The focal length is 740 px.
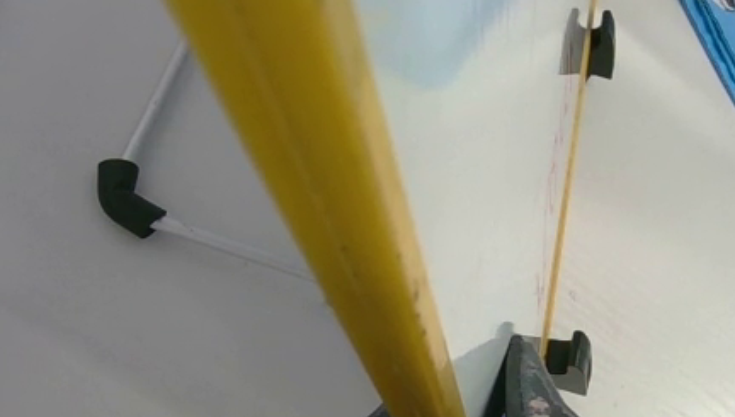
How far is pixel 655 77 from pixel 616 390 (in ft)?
0.590

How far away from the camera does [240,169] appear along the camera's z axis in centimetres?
25.9

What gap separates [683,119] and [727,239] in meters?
0.068

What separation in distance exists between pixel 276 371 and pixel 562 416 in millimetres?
147

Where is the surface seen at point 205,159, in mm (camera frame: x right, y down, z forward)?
(-52, -16, 255)

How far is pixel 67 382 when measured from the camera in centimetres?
21.0

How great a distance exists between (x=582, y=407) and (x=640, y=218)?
10.1 centimetres

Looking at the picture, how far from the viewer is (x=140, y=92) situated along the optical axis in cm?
25.7

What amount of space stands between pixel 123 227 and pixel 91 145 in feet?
0.093

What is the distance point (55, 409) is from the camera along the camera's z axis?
0.206 metres

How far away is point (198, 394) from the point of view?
0.725ft

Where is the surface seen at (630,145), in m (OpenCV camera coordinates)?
(0.127, -0.031, 0.344)

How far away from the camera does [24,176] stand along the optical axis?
9.10 inches

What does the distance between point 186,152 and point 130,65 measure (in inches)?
1.36

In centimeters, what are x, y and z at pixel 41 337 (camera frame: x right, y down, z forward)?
(-8.8, 3.6, 21.3)

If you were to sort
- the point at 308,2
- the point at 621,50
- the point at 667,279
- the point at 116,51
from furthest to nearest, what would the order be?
the point at 621,50, the point at 667,279, the point at 116,51, the point at 308,2

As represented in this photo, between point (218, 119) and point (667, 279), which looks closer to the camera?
point (218, 119)

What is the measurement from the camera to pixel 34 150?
236 mm

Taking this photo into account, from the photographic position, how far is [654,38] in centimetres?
38.9

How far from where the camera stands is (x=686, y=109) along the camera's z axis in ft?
1.232

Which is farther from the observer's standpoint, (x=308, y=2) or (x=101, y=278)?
(x=101, y=278)

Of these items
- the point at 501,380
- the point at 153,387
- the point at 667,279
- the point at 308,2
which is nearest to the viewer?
the point at 308,2
